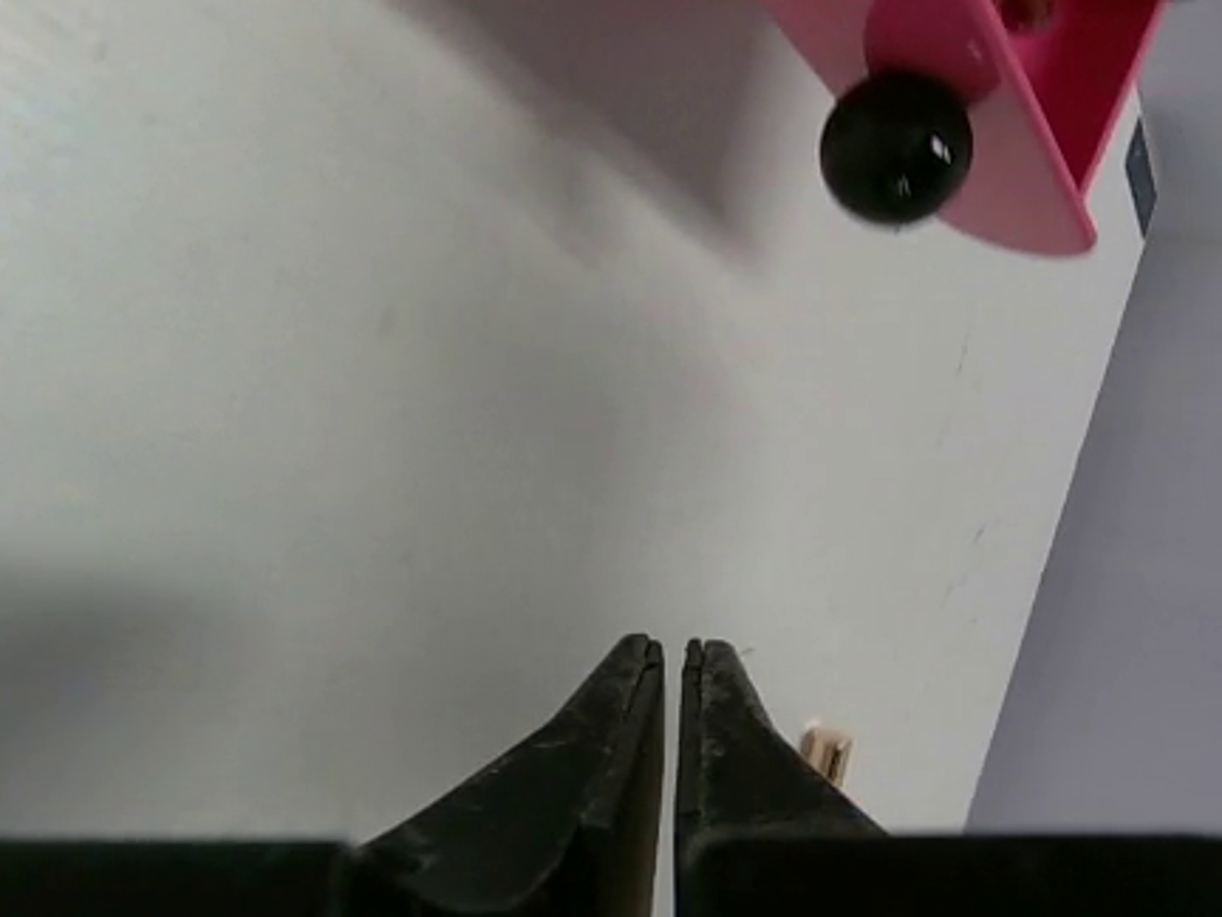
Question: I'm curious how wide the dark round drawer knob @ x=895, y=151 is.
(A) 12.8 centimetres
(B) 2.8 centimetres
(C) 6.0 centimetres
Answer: B

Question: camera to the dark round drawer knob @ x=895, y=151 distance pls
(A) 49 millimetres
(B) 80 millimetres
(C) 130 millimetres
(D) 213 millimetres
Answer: D

